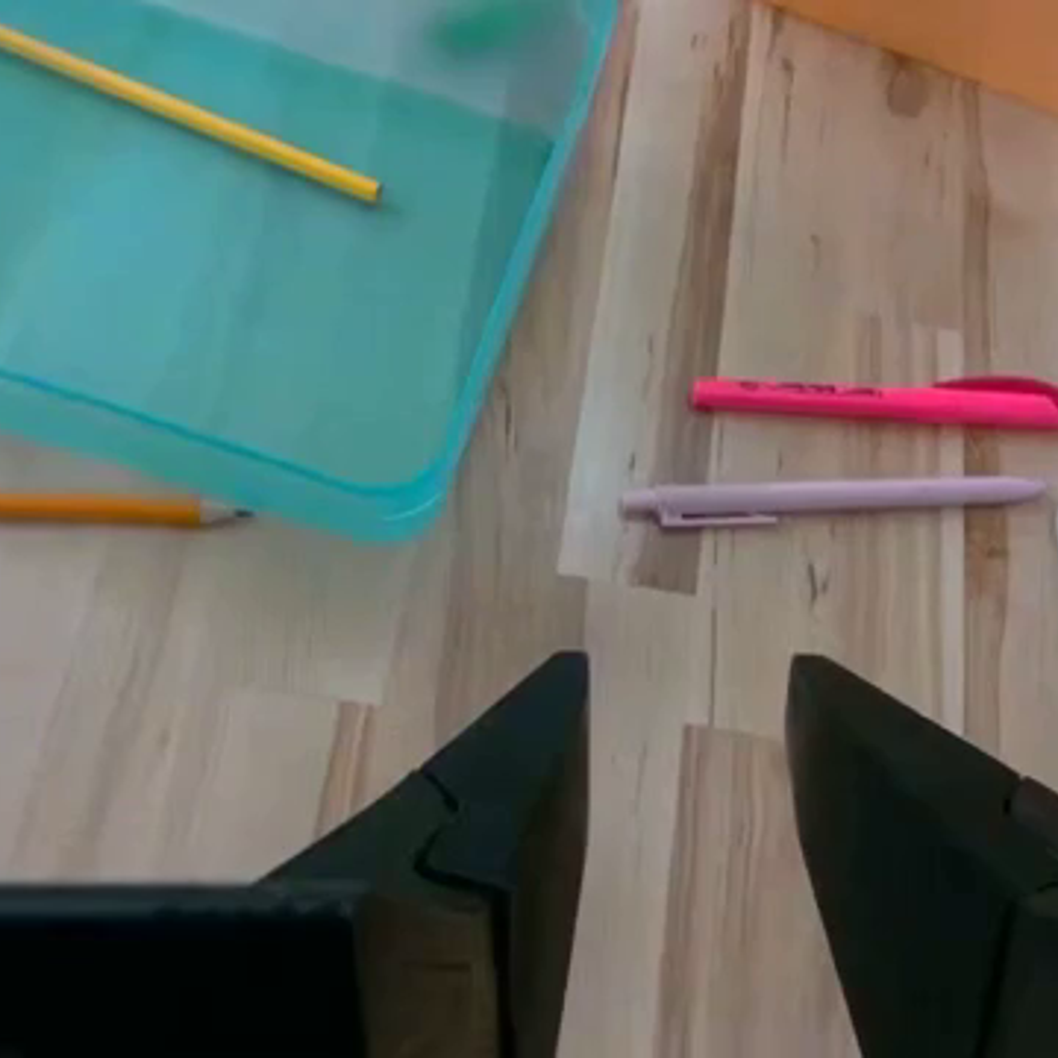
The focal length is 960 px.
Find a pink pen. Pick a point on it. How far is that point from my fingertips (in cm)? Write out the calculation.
Where the fingertips would meet: at (706, 703), depth ≈ 11.0 cm
Pink pen: at (686, 504), depth ≈ 30.4 cm
Forward = object depth - fingertip depth = 30.4 - 11.0 = 19.4 cm
Right of the fingertips ≈ 1.2 cm
Down from the fingertips ≈ -2.9 cm
Total distance = √(forward² + right² + down²) = √(19.4² + 1.2² + (-2.9)²) = 19.7 cm
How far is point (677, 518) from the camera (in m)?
0.304
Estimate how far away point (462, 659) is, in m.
0.284
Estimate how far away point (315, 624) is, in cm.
28.1
